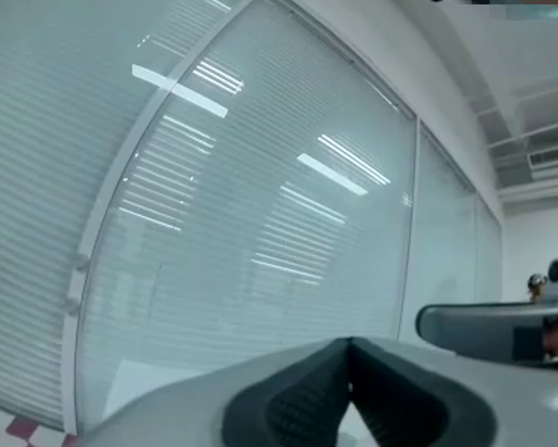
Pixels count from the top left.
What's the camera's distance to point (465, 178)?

~160.8 centimetres

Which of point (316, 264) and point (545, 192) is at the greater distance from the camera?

point (545, 192)

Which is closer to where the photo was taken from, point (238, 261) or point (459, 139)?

point (238, 261)

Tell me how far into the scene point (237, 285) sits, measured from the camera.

~63.1 centimetres

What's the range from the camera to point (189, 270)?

~58.4 centimetres

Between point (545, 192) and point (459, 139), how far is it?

~189.4 centimetres

